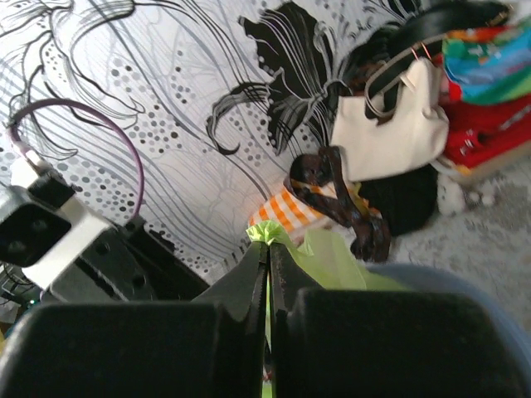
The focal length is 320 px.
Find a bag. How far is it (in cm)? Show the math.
Position in the image: (397, 147)
Edge pixels: (340, 148), (437, 105)
Size in the image = sqrt((437 - 340)^2 + (148 - 105)^2) = 106 px
Actual size: about 23.2 cm
Distance from the camera = focal length * actual size / size in the image = 320 * 23.2 / 106 = 70.0 cm
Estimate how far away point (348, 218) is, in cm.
73.3
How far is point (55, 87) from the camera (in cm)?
57.1
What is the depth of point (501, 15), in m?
0.598
